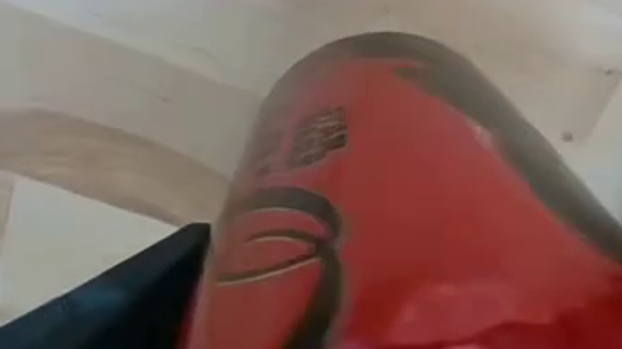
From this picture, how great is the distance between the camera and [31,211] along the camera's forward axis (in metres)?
0.170

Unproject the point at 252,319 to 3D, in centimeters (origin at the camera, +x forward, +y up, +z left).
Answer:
(6.2, -1.5, 0.6)

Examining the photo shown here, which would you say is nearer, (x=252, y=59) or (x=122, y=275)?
(x=122, y=275)

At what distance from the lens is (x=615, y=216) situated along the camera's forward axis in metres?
0.158

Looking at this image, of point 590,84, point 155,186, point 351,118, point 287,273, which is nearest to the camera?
point 287,273

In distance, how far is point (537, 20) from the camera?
136 mm

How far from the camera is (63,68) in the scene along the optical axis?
151 millimetres

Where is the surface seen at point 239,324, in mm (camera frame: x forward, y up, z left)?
(63, -16, 7)

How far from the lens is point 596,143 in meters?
0.149

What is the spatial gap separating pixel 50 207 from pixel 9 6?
5.6 centimetres

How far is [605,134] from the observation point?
147mm

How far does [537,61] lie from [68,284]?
14.9 cm

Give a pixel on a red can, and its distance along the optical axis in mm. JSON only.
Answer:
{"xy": [410, 196], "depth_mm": 69}

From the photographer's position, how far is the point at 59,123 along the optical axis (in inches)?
6.20

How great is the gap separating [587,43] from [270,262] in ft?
0.357

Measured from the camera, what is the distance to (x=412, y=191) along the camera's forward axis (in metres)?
0.070

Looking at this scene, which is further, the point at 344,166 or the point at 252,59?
the point at 252,59

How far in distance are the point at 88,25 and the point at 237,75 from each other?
0.125 ft
